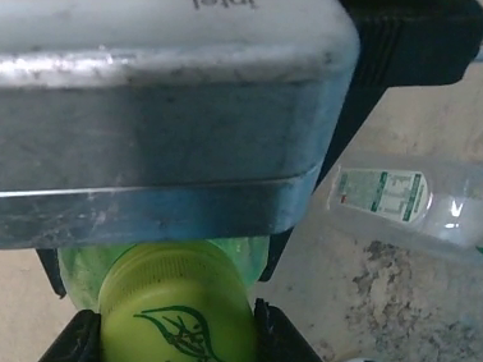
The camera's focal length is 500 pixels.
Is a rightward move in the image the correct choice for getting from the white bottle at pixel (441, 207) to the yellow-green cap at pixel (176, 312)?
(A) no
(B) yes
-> (A)
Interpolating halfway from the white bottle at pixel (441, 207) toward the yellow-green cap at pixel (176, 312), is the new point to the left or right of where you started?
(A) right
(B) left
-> (B)
